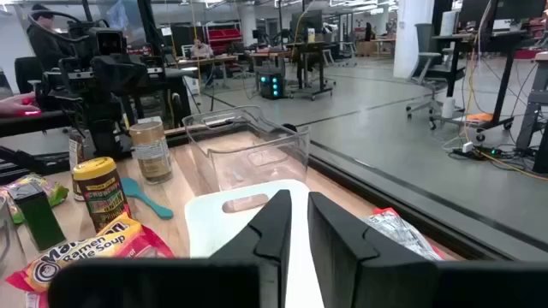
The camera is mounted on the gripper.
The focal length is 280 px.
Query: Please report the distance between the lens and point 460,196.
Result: Roughly 207.2 cm
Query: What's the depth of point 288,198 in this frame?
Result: Roughly 9.7 cm
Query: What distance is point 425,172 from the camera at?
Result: Roughly 244.8 cm
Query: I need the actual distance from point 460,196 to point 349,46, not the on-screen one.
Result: Roughly 450.3 cm
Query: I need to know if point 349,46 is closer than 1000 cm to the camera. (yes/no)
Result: Yes
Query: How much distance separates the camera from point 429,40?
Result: Roughly 346.4 cm
